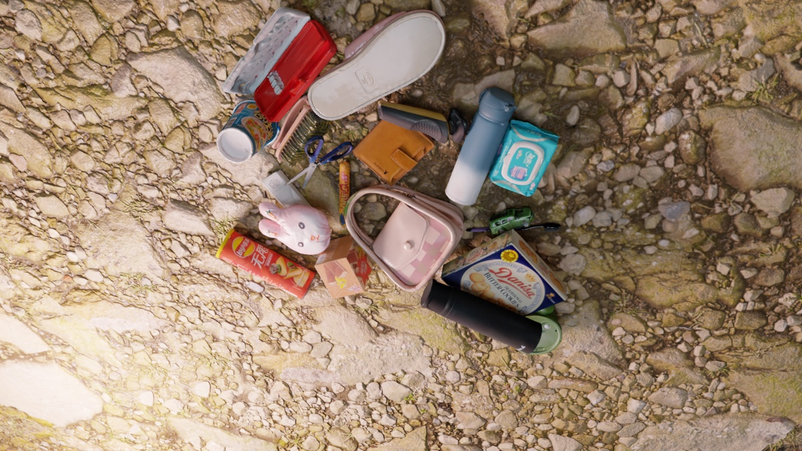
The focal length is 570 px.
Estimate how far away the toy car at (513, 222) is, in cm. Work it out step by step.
Opposite edges: (488, 226), (533, 213)
True size across the view ≈ 9.2 cm
Size in the image = sqrt((533 - 488)^2 + (226 - 213)^2) = 47 px
Distance from the camera = focal length * true size / size in the image = 570 * 9.2 / 47 = 111.6 cm
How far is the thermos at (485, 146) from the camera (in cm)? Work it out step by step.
Opposite edges: (502, 89), (459, 204)
True size across the view ≈ 22.6 cm
Size in the image = sqrt((502 - 459)^2 + (204 - 89)^2) = 123 px
Distance from the camera = focal length * true size / size in the image = 570 * 22.6 / 123 = 104.7 cm
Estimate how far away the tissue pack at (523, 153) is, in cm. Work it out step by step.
Opposite edges: (536, 126), (510, 191)
True size across the view ≈ 12.7 cm
Size in the image = sqrt((536 - 510)^2 + (191 - 126)^2) = 70 px
Distance from the camera = focal length * true size / size in the image = 570 * 12.7 / 70 = 103.4 cm
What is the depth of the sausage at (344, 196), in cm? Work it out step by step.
Opposite edges: (344, 159), (344, 224)
True size across the view ≈ 13.4 cm
Size in the image = 224 - 159 = 65 px
Distance from the camera = focal length * true size / size in the image = 570 * 13.4 / 65 = 117.5 cm
